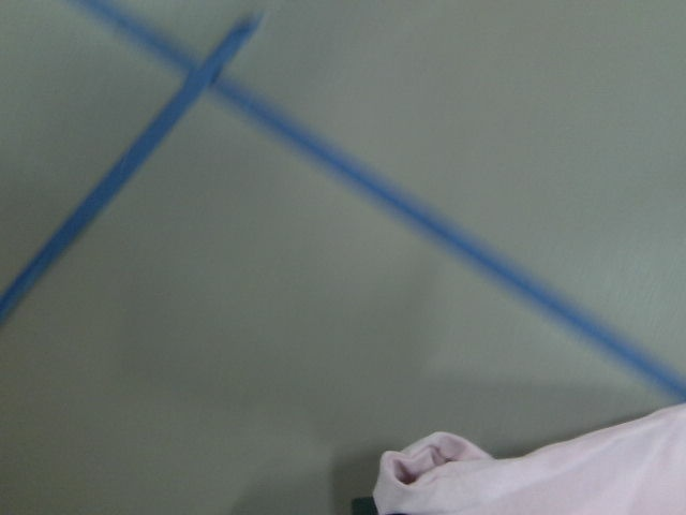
How far from the camera would you say pixel x=326, y=356 is (cm)? Reply in plain English. It's about 22.5 centimeters away.
How far from the camera would you say pixel x=542, y=358 is (cm)? Reply in plain English. It's about 22.8 centimeters away.
How far from the camera would you say pixel x=38, y=190 is (cm)? Reply in plain English. It's about 23.1 centimeters away.
How far from the camera would you say pixel x=450, y=255 is (cm)? Reply in plain English. It's about 23.4 centimeters away.
How far from the camera would you say pixel x=302, y=296 is (cm)? Reply in plain English. It's about 22.8 centimeters away.
How far from the camera would you say pixel x=280, y=408 is (cm)? Reply in plain English. It's about 22.1 centimeters away.
